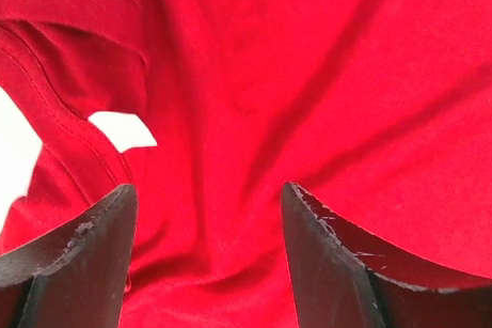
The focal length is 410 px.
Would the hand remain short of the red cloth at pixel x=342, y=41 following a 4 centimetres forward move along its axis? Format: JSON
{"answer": true}
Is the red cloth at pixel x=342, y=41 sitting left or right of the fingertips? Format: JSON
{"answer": "right"}
